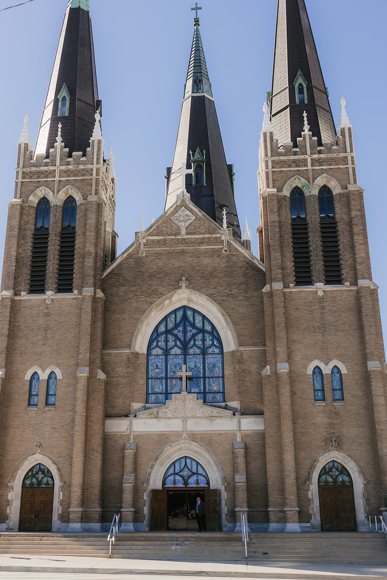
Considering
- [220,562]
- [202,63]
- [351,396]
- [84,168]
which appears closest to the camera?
[220,562]

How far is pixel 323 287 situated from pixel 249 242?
14.3 metres

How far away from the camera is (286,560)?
19654 millimetres

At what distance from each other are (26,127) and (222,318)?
574 inches

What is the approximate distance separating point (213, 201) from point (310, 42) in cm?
1046

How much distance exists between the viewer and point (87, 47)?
115 feet

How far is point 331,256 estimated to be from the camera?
27952 mm

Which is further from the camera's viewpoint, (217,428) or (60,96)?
(60,96)

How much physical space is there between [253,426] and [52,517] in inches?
354

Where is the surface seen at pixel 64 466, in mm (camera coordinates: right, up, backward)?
(-5317, -7289, -25097)

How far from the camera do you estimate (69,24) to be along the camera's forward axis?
35.3 metres

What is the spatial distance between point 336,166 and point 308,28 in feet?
36.0

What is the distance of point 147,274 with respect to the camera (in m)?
28.5

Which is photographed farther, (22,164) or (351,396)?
(22,164)

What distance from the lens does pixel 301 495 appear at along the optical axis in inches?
947

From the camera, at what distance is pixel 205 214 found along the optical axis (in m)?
30.0

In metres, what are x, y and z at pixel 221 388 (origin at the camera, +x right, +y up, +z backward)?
(1.22, -4.30, -26.76)

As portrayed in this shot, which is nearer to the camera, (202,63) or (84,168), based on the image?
(84,168)

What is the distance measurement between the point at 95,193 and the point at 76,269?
12.7 ft

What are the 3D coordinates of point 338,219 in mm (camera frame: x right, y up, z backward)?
(6707, 3253, -28511)

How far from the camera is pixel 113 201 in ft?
111

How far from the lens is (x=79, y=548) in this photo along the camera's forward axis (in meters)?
21.4

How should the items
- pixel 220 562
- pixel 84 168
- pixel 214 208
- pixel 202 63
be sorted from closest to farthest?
pixel 220 562
pixel 84 168
pixel 214 208
pixel 202 63
